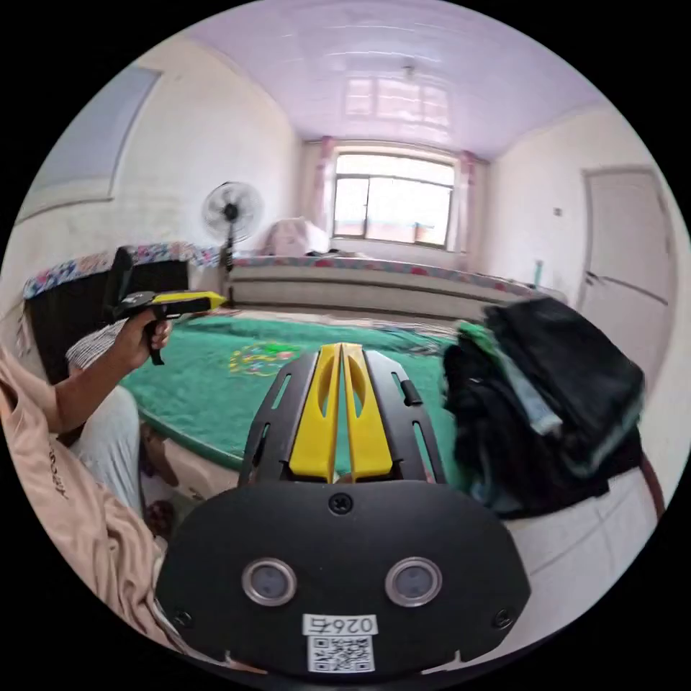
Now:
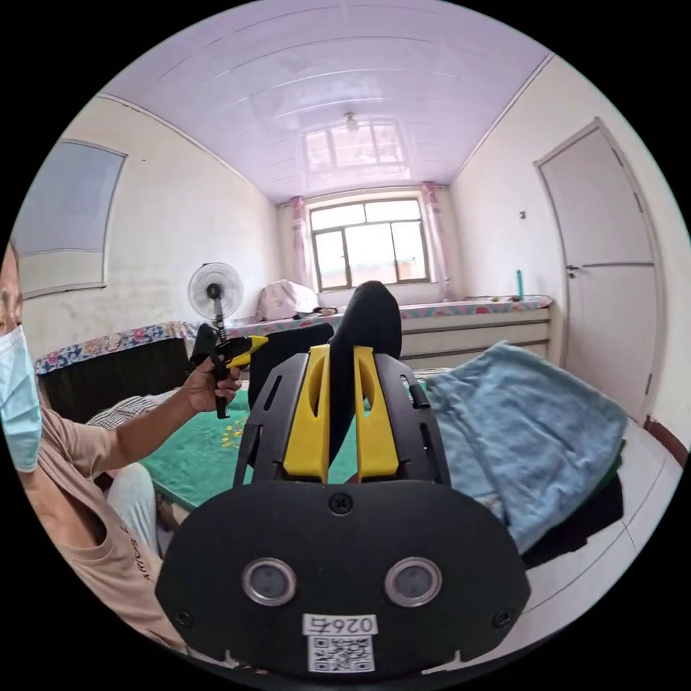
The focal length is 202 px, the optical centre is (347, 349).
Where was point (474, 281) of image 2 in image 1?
[491, 260]
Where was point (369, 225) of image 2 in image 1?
[397, 180]
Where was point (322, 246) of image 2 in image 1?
[343, 191]
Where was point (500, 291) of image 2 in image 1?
[515, 276]
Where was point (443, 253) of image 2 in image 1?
[467, 226]
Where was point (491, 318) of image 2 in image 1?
[506, 296]
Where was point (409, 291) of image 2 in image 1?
[424, 253]
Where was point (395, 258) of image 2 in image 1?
[416, 219]
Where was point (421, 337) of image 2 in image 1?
[438, 299]
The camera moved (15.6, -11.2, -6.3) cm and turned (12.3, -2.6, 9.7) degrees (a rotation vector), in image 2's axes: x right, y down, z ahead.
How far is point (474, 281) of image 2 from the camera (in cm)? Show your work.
Same point in image 1: (491, 260)
Lens distortion: too large to triangulate
Depth by eye ≈ 298.8 cm
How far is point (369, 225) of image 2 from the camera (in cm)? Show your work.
Same point in image 1: (397, 180)
Lens distortion: too large to triangulate
Depth by eye ≈ 356.1 cm
